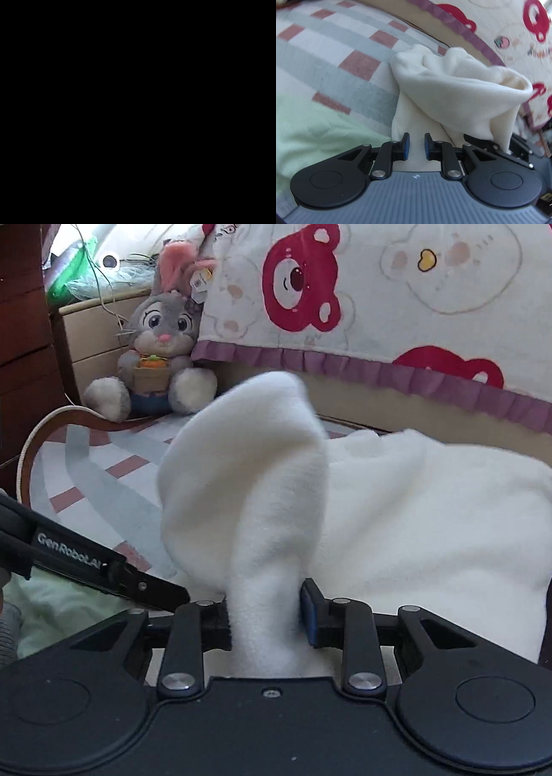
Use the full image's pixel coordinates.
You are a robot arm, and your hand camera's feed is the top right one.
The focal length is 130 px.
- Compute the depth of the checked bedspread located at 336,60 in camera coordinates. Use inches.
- 8.1 inches
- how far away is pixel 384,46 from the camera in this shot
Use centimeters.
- 30.2 centimeters
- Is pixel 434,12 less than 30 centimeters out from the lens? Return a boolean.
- False
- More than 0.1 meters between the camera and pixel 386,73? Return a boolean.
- True
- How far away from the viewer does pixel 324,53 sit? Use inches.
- 7.8 inches
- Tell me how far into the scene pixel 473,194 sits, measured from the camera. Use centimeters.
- 4.7 centimeters
